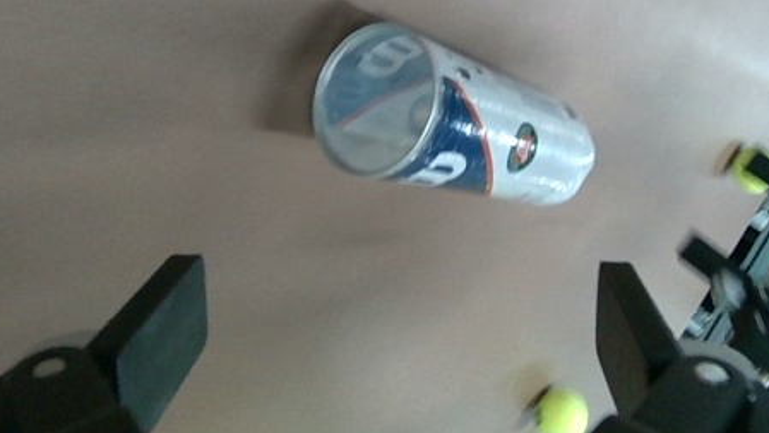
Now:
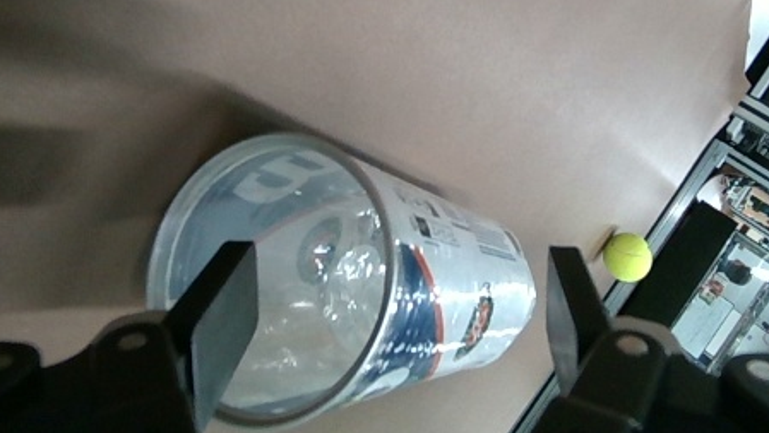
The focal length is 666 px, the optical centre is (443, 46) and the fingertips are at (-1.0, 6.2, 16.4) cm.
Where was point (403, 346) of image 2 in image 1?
[450, 154]
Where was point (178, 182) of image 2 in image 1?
[323, 60]
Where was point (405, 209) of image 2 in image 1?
[449, 62]
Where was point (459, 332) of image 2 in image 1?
[504, 152]
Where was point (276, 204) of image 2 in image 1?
[387, 78]
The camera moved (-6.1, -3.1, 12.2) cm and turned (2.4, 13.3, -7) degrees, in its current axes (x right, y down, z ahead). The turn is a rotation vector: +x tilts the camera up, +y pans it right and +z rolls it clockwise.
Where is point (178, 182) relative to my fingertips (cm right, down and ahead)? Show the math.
Same point in image 1: (323, 60)
Lens distortion: small
With the camera's turn undone = (323, 60) rotated by (-2.4, -13.3, 7) degrees = (151, 64)
Shift in y = 64 - 182 = -118 px
Pixels from centre = 64 - 46 = 18 px
Depth = (focal length · move down - pixels from centre · move ahead) / shift = (666 · (-3.1) - 18 · 12.2) / (-118) = (-2064.6 - 219.6) / (-118) = -2284.2 / (-118) = 19.4 cm
Right of the camera = (x - centre x) · depth / focal length = (178 - 443) · 19.4 / 666 = -7.7 cm
Down from the camera = (y - centre y) · depth / focal length = (182 - 46) · 19.4 / 666 = 4.0 cm
Offset = (right, down, depth) - fingertips = (-7.7, 4.0, 19.4) - (-1.0, 6.2, 16.4) = (-6.7, -2.2, 3.0) cm
Between the fingers? no
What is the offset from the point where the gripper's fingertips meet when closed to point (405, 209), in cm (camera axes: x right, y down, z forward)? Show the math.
Same point in image 1: (449, 62)
Lens distortion: small
With the camera's turn undone = (449, 62) rotated by (-2.4, -13.3, 7) degrees = (288, 82)
Shift in y = 82 - 209 = -127 px
Pixels from centre = 82 - 46 = 36 px
Depth = (focal length · move down - pixels from centre · move ahead) / shift = (666 · (-3.1) - 36 · 12.2) / (-127) = (-2064.6 - 439.2) / (-127) = -2503.8 / (-127) = 19.7 cm
Right of the camera = (x - centre x) · depth / focal length = (405 - 443) · 19.7 / 666 = -1.1 cm
Down from the camera = (y - centre y) · depth / focal length = (209 - 46) · 19.7 / 666 = 4.8 cm
Offset = (right, down, depth) - fingertips = (-1.1, 4.8, 19.7) - (-1.0, 6.2, 16.4) = (-0.1, -1.4, 3.3) cm
Between the fingers? no
